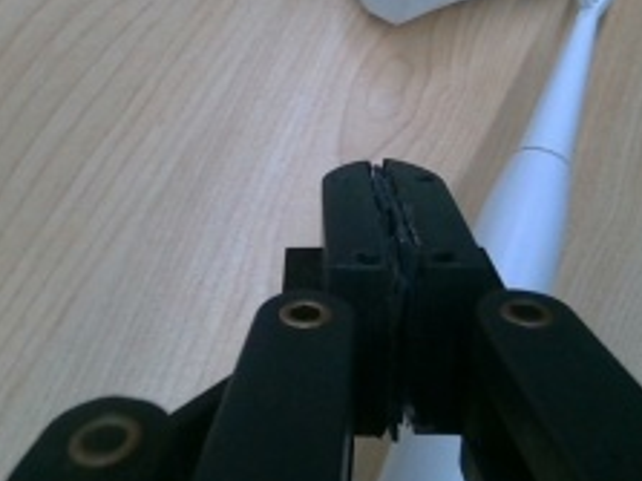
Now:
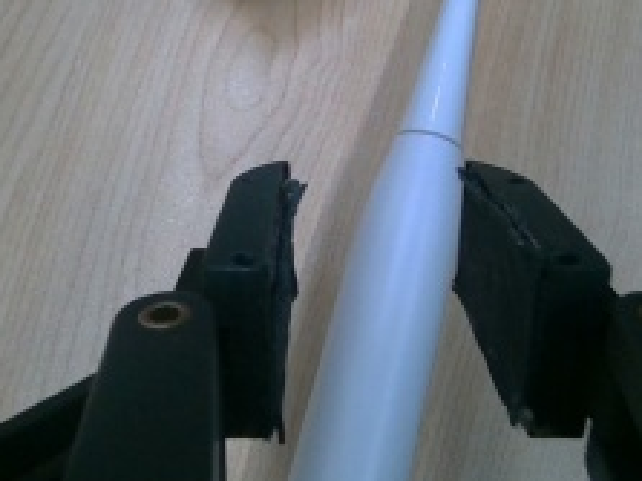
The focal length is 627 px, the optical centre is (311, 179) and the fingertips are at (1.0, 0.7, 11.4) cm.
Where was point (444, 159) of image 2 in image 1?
[558, 174]
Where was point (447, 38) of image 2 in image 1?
[564, 79]
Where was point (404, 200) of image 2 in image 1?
[523, 198]
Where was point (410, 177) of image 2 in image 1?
[527, 185]
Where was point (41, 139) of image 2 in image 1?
[207, 121]
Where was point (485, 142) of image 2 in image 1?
[585, 174]
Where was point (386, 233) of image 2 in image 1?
[507, 222]
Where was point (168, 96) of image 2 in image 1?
[317, 100]
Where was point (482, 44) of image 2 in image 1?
[589, 92]
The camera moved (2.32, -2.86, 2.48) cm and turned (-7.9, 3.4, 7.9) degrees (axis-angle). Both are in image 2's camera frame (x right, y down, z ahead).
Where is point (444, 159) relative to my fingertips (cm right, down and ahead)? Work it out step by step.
In image 1: (558, 174)
Lens distortion: small
With the camera's turn undone = (558, 174) rotated by (7.9, -3.4, -7.9) degrees = (510, 57)
Disparity in y = 57 - 159 = -102 px
Pixels from centre = 57 - 179 = -122 px
Depth = (focal length * move down - pixels from centre * move ahead) / disparity = (627 * (-2.86) - (-122) * 2.48) / (-102) = (-1793.22 - (-302.56)) / (-102) = -1490.66 / (-102) = 14.6 cm
Right of the camera = (x - centre x) * depth / focal length = (444 - 311) * 14.6 / 627 = 3.1 cm
Down from the camera = (y - centre y) * depth / focal length = (159 - 179) * 14.6 / 627 = -0.5 cm
Offset = (right, down, depth) - fingertips = (3.1, -0.5, 14.6) - (1.0, 0.7, 11.4) = (2.1, -1.2, 3.2) cm
Is that point where the fingertips would close? no
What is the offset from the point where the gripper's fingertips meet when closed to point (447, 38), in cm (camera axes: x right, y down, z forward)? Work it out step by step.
In image 1: (564, 79)
Lens distortion: small
With the camera's turn undone = (564, 79) rotated by (7.9, -3.4, -7.9) degrees = (508, -41)
Disparity in y = -41 - 38 = -79 px
Pixels from centre = -41 - 179 = -220 px
Depth = (focal length * move down - pixels from centre * move ahead) / disparity = (627 * (-2.86) - (-220) * 2.48) / (-79) = (-1793.22 - (-545.6)) / (-79) = -1247.62 / (-79) = 15.8 cm
Right of the camera = (x - centre x) * depth / focal length = (447 - 311) * 15.8 / 627 = 3.4 cm
Down from the camera = (y - centre y) * depth / focal length = (38 - 179) * 15.8 / 627 = -3.6 cm
Offset = (right, down, depth) - fingertips = (3.4, -3.6, 15.8) - (1.0, 0.7, 11.4) = (2.4, -4.3, 4.4) cm
Is that point where the fingertips would close? no
